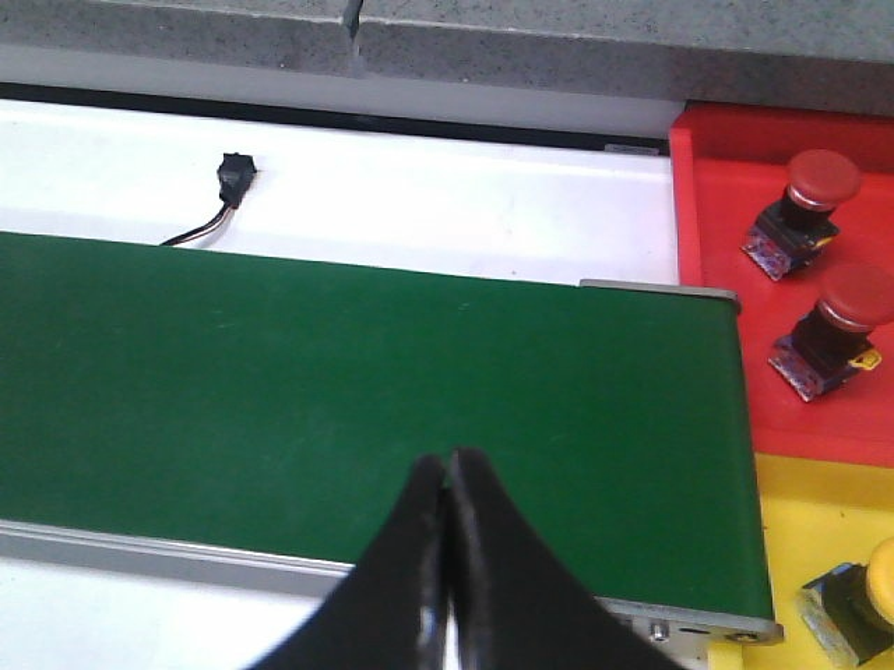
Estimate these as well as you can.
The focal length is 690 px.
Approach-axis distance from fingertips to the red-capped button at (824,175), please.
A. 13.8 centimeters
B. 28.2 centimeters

B

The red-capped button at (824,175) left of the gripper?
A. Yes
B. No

B

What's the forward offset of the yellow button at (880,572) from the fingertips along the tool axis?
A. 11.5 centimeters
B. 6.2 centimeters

A

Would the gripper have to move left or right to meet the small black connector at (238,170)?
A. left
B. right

A

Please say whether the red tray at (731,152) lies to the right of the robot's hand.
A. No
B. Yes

B

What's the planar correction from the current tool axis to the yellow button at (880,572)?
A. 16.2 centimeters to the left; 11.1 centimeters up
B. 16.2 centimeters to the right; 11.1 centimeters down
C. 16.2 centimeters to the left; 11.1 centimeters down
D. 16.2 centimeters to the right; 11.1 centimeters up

B

